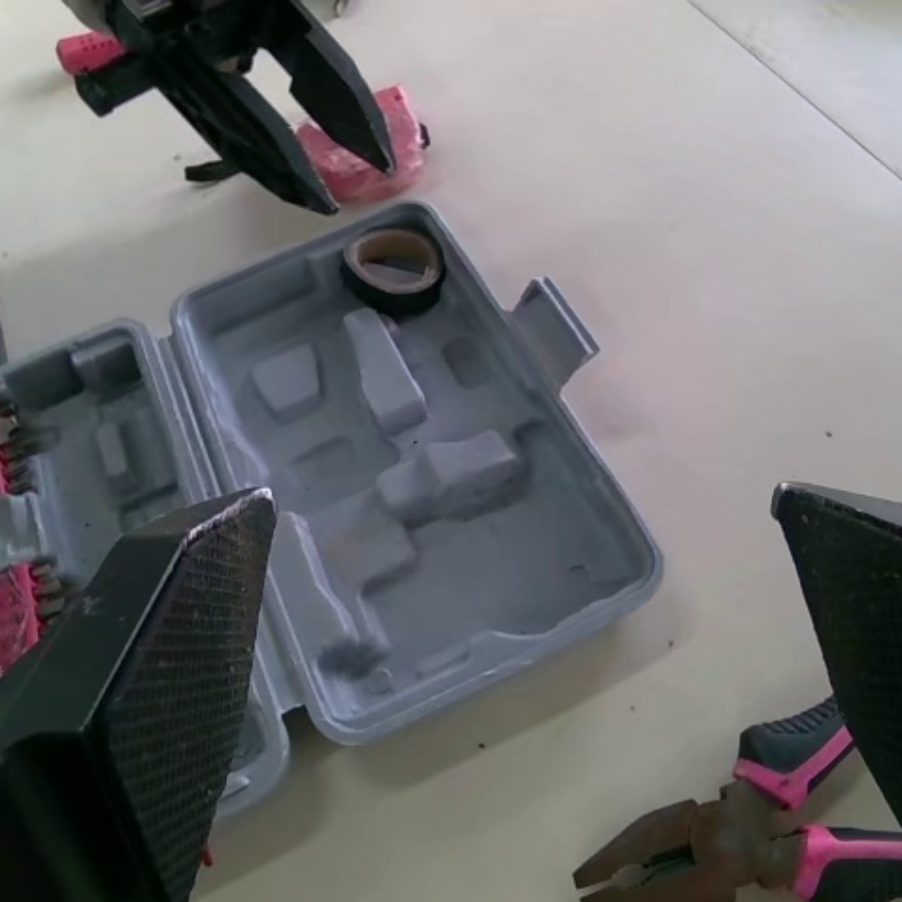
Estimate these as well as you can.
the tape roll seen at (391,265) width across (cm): 4.2
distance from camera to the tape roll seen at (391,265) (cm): 31.6
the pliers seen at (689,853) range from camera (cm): 19.9
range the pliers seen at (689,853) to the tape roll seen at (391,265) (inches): 9.5
